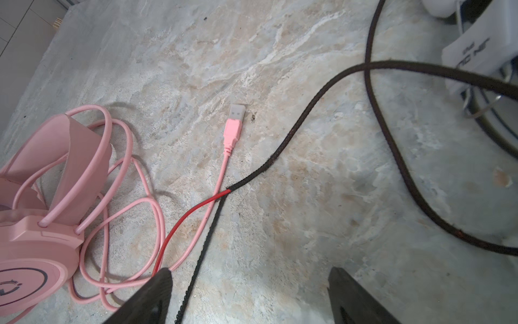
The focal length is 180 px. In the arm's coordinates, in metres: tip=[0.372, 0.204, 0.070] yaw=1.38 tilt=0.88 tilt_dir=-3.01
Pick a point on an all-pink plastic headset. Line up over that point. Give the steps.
All-pink plastic headset: at (42, 236)
Going straight down, the gripper lands at: (272, 267)
Offset right in the image ≈ -0.192 m
Offset up in the image ≈ 0.023 m
Image right, in the arm's axes = (cos(yaw), sin(yaw)) = (cos(1.38), sin(1.38)) = (0.190, 0.982)
Image up, in the arm's axes = (-sin(yaw), cos(yaw)) = (-0.982, 0.190)
Move = offset right × image right + offset up × image up = -0.192 × (0.190, 0.982) + 0.023 × (-0.982, 0.190) = (-0.059, -0.184) m
Goal = tip + move = (0.372, 0.204) + (-0.059, -0.184) = (0.313, 0.020) m
Length of the move = √((-0.059)² + (-0.184)²) = 0.193 m
Lined up before moving (within 0.02 m)? 0.193 ≥ 0.02, so no
